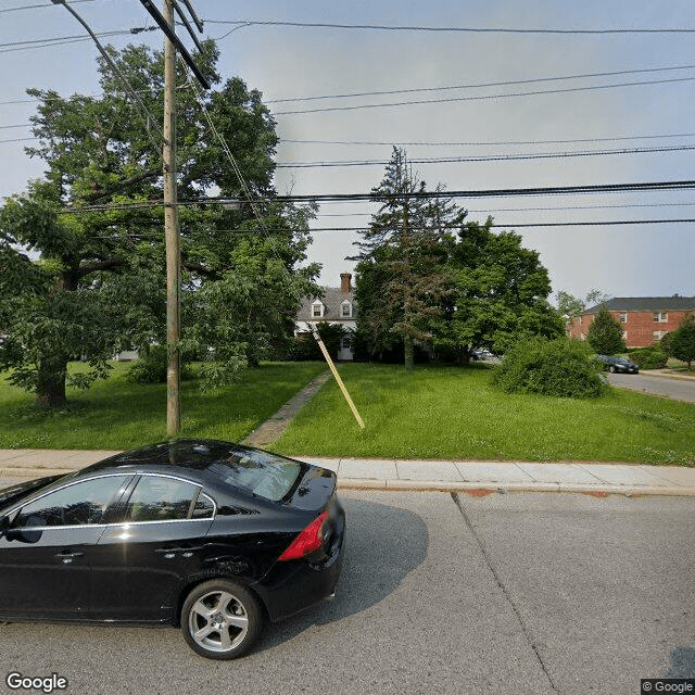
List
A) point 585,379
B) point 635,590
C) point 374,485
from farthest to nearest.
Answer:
point 585,379
point 374,485
point 635,590

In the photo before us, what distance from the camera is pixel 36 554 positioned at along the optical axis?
2.92m

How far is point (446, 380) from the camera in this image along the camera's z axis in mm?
19359

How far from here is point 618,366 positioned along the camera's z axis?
30594mm

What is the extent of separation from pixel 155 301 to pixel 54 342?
2543mm

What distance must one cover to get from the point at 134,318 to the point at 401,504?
802 centimetres

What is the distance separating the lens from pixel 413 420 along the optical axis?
10.2 metres

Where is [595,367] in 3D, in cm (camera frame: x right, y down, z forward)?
(965, 78, 1478)

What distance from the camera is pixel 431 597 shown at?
139 inches

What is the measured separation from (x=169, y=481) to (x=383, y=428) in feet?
22.4

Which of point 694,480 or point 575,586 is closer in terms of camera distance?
point 575,586

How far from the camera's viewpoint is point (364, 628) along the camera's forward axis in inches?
124

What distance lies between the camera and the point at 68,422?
1043 centimetres

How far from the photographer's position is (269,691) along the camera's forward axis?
2.57 metres

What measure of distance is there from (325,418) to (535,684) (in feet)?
26.8

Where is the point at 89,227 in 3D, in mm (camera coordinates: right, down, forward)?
(-8200, -3815, 12078)

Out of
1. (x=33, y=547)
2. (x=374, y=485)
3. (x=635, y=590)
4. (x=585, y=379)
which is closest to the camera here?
(x=33, y=547)

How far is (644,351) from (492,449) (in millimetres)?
37356

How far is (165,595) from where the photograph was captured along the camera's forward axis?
288 centimetres

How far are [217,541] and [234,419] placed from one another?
8.09 m

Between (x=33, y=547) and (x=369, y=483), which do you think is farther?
(x=369, y=483)

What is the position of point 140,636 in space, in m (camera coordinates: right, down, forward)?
(-1.68, 2.34, 3.08)

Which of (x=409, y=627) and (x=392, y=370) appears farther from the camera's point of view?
(x=392, y=370)
